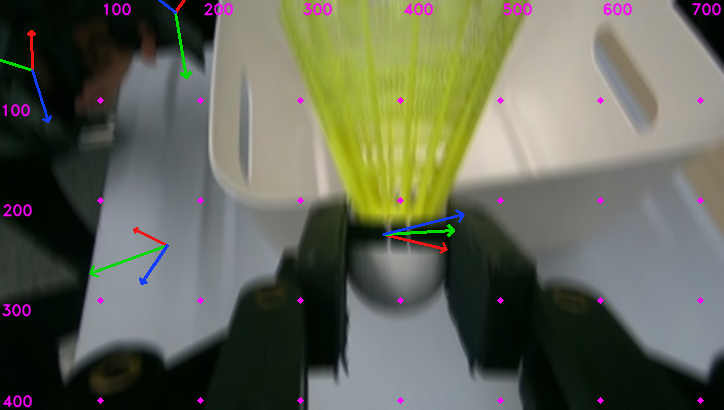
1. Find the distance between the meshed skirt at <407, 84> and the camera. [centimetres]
8.4 centimetres.
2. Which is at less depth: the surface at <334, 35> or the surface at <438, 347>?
The surface at <334, 35>.
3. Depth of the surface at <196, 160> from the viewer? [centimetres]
36.4 centimetres.
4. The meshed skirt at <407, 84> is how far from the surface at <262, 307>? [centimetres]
5.4 centimetres.
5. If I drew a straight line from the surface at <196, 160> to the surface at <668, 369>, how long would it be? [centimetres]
36.9 centimetres.
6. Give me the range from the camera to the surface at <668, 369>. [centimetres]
6.3 centimetres.
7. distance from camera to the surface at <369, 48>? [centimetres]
8.3 centimetres.
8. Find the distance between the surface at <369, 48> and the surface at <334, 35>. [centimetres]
0.8 centimetres.
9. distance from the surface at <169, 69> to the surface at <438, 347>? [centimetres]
38.1 centimetres.
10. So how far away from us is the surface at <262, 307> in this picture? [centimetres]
6.4 centimetres.
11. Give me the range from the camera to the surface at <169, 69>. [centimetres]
41.4 centimetres.
